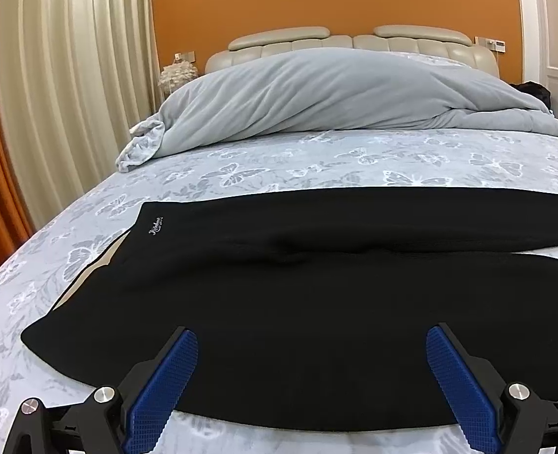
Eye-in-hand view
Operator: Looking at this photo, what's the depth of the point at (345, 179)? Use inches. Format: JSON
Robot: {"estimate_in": 20.7}
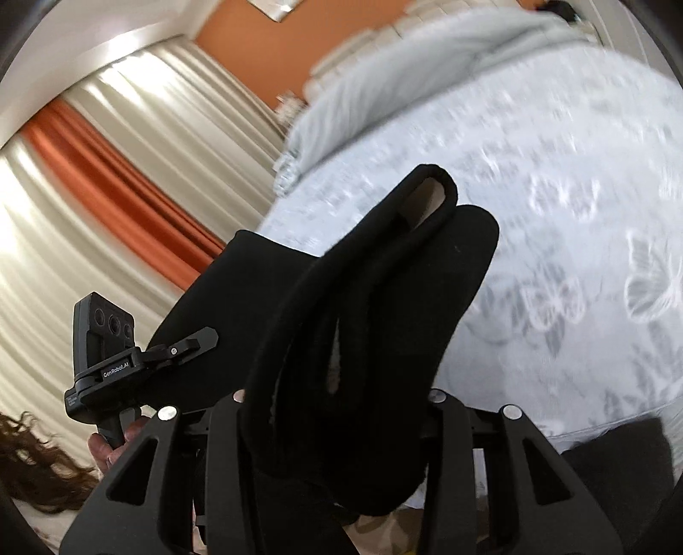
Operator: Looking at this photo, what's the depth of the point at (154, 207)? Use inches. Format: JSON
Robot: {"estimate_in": 51.0}
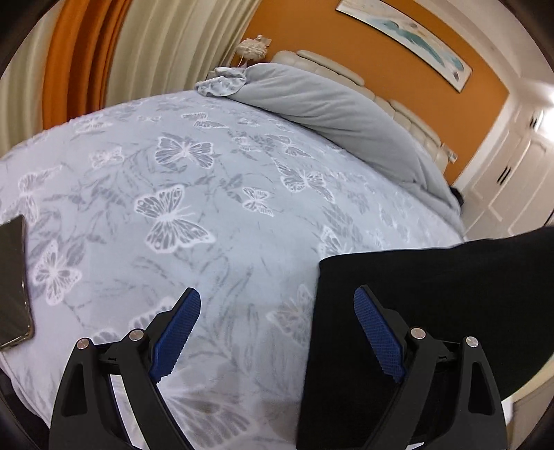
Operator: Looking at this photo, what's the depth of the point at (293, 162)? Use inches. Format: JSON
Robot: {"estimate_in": 20.2}
